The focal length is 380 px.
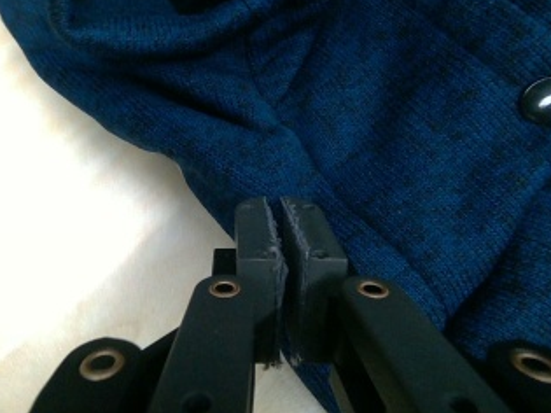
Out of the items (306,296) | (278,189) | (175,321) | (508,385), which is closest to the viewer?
(508,385)

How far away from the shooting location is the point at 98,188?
0.148 metres

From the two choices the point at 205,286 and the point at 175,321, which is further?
the point at 175,321

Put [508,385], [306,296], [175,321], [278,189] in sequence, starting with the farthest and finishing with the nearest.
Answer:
[175,321], [278,189], [306,296], [508,385]

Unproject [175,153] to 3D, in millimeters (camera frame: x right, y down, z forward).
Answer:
(-31, -17, 116)

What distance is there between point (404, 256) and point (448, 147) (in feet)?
0.162

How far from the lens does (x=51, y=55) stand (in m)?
0.113

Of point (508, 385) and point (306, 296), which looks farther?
point (306, 296)

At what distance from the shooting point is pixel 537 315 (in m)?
0.114

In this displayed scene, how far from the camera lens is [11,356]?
5.16 inches

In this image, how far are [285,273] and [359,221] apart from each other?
5.0 cm

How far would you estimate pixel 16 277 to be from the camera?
0.449 ft

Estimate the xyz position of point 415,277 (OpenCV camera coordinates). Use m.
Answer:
(0.041, 0.021, 0.115)

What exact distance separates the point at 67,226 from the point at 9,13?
78 millimetres

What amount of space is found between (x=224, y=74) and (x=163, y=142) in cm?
3.6

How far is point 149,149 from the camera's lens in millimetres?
125

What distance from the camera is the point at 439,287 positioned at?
11.3cm

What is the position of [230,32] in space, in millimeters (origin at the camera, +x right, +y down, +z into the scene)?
(-15, -58, 125)

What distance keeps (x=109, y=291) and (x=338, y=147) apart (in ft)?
0.333

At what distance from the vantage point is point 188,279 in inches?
5.74

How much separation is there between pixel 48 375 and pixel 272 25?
0.153 m

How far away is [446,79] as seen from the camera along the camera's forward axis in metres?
0.143

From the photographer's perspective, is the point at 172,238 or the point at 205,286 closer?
the point at 205,286
